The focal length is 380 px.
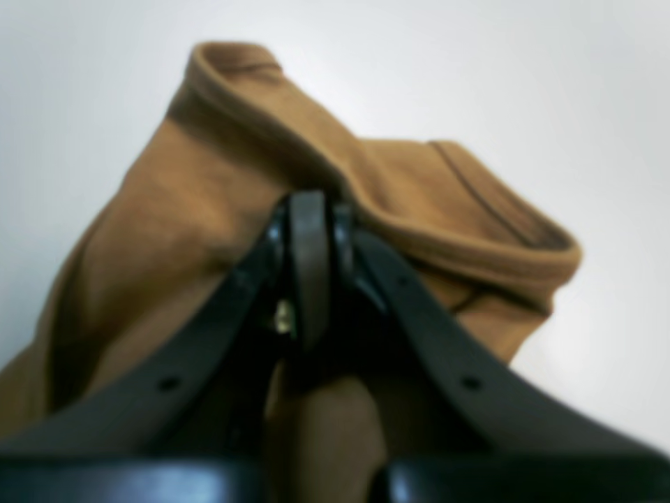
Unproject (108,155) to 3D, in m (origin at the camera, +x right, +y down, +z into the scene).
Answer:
(-0.103, -0.044, 0.170)

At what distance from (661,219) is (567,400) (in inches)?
3.06

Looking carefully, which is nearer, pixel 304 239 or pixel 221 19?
pixel 304 239

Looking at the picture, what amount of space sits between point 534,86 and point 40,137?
0.733 feet

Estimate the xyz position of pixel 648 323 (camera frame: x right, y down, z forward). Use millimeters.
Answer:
(110, 25, 137)

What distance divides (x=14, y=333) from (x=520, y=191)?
211mm

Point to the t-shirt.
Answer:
[190,203]

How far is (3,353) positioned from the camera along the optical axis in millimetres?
149

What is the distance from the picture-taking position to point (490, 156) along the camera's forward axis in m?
0.157

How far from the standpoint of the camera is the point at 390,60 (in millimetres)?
172

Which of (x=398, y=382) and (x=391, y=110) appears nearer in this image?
(x=398, y=382)

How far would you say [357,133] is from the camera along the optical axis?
0.535 feet

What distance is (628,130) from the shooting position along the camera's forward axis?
0.513 feet

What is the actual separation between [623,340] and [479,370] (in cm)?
10.9

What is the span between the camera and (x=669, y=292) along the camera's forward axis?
13.9cm

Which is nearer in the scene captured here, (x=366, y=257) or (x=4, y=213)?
(x=366, y=257)

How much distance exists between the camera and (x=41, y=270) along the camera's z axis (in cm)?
15.7

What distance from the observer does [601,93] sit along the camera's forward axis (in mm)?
162
